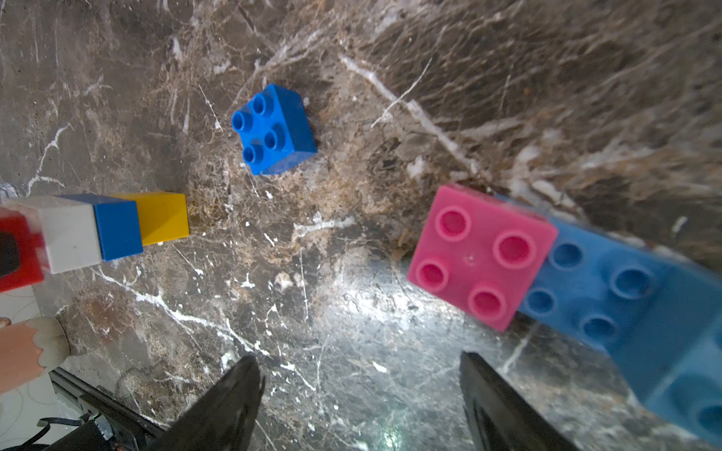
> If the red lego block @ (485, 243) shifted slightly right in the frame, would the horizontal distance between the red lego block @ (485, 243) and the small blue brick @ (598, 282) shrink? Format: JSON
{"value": "yes"}
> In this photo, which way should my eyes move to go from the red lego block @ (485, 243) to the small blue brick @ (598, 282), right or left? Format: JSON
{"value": "right"}
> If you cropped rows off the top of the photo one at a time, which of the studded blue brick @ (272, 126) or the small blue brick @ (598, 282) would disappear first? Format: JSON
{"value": "the studded blue brick"}
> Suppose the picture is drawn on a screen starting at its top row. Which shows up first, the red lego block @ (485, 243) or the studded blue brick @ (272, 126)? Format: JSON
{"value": "the studded blue brick"}
